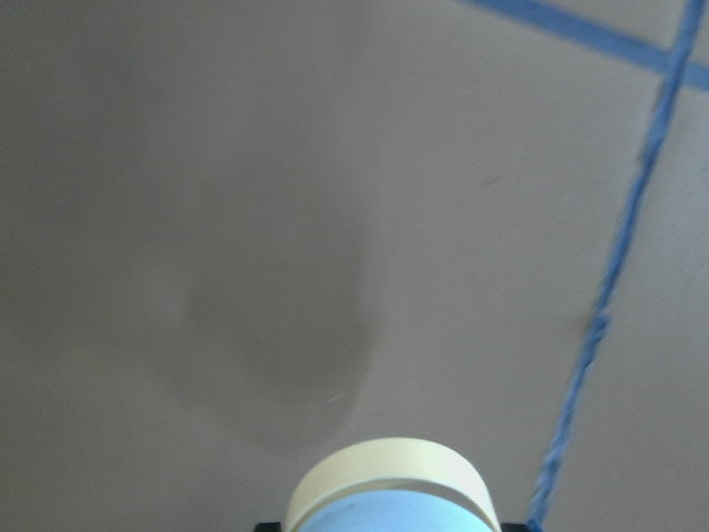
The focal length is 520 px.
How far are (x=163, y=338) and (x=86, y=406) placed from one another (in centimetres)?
3.6

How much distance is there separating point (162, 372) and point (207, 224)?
0.189 feet

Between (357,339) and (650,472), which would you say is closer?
(357,339)

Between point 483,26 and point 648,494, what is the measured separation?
0.751 ft

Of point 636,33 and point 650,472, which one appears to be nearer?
point 636,33

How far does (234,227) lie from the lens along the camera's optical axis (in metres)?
0.19

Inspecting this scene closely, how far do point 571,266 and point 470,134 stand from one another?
0.236 feet

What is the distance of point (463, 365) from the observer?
217mm

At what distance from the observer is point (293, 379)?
202 millimetres

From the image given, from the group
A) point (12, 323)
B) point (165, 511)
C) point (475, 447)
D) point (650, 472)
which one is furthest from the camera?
point (650, 472)

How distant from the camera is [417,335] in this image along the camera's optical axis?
0.21m

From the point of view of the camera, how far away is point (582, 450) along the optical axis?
0.774ft

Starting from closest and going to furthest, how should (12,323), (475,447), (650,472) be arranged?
(12,323) → (475,447) → (650,472)

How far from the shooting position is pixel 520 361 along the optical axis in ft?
0.73

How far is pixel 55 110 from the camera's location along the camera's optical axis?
0.17m

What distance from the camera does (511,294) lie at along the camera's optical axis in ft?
0.71

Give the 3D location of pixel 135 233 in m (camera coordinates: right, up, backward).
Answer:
(-0.077, 0.013, -0.182)

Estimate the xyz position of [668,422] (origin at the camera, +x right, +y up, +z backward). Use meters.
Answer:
(0.149, -0.073, -0.244)

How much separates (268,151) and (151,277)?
2.45 inches

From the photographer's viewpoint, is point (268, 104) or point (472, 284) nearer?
point (268, 104)

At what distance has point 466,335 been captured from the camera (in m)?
0.22

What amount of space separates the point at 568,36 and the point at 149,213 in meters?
0.18

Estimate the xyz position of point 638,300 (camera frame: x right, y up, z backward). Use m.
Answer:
(0.126, -0.014, -0.229)
